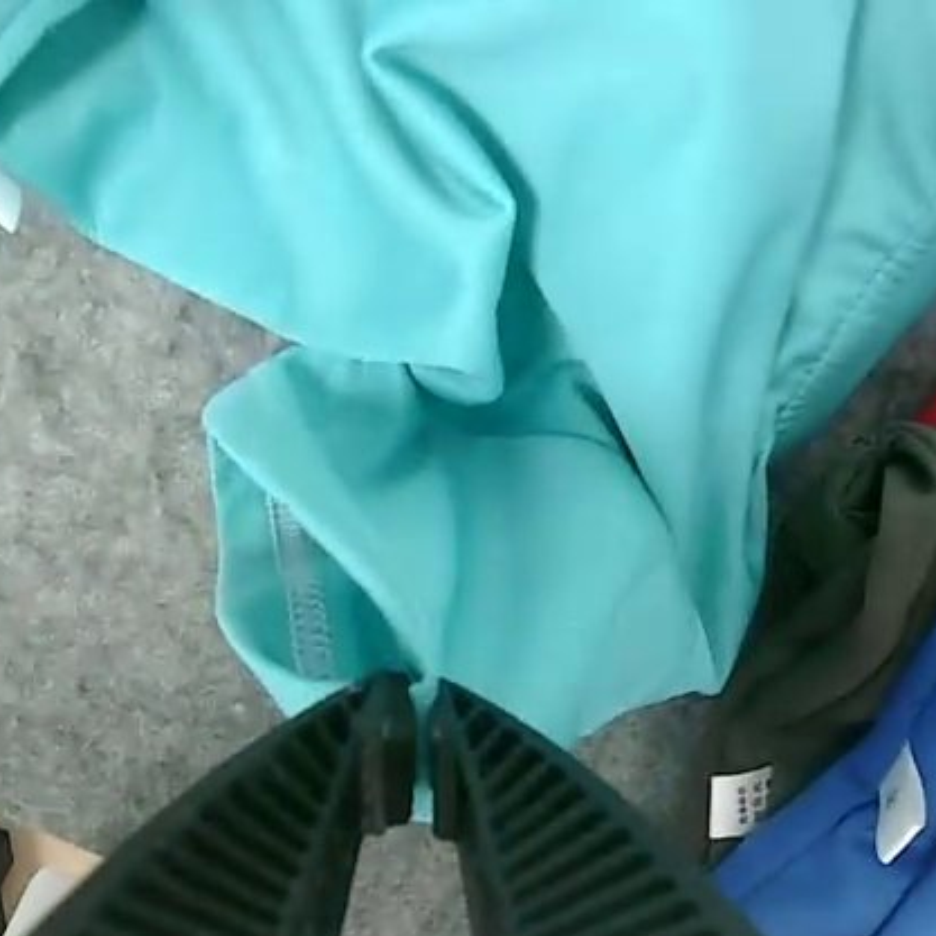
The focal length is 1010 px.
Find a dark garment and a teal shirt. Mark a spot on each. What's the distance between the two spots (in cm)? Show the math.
Dark garment: pixel (885, 539), depth ≈ 17.5 cm
Teal shirt: pixel (582, 252), depth ≈ 17.3 cm
Gap in the image plane ≈ 7.2 cm
Depth gap = 17.5 - 17.3 = 0.2 cm
Distance = √(gap in the image plane² + depth gap²) = √(7.2² + 0.2²) = 7.2 cm
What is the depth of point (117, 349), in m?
0.205
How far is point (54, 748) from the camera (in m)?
0.220
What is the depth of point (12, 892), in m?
0.229
